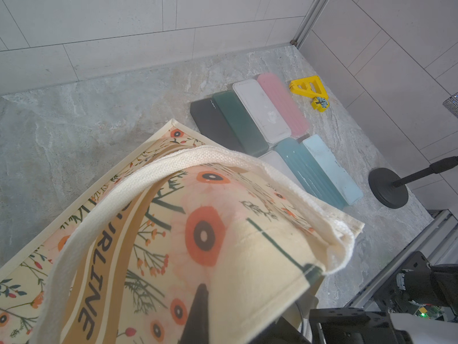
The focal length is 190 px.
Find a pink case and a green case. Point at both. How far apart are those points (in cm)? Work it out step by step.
Pink case: at (278, 93), depth ~ 57.0 cm
Green case: at (236, 115), depth ~ 49.9 cm
Offset across the image ~ 15.8 cm
Depth offset = 57.0 - 49.9 = 7.1 cm
Distance = sqrt(offset across the image**2 + depth offset**2) = sqrt(15.8**2 + 7.1**2) = 17.3 cm
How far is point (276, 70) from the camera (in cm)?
65.1
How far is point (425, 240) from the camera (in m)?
0.52
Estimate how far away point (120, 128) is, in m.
0.44
